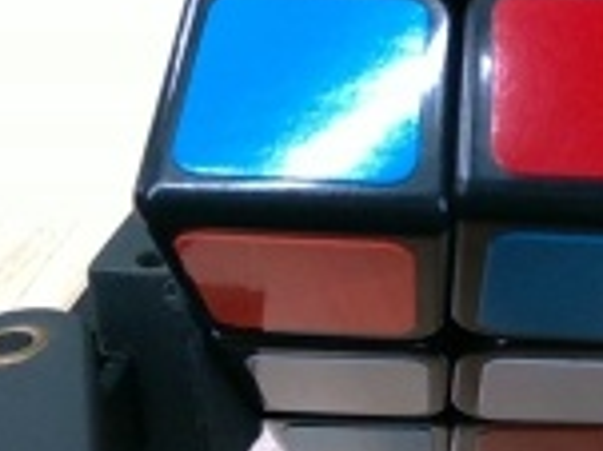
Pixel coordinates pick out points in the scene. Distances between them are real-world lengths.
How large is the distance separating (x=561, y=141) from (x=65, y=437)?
0.039 meters

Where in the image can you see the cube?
[601, 61]

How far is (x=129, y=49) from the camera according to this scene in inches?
8.70

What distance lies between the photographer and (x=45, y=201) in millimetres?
204

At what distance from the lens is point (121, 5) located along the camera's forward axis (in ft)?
0.757

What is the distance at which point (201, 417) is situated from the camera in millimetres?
79

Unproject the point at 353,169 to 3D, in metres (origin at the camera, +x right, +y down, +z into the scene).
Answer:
(0.003, -0.003, 0.048)

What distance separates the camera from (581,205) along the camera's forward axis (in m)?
0.046

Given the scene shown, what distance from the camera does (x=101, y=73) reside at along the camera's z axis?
0.720 ft

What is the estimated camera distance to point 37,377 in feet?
0.232

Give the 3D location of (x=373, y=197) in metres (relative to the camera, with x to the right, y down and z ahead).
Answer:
(0.004, -0.002, 0.047)

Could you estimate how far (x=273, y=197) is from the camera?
0.049 m

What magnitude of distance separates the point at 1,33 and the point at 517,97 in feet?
0.704
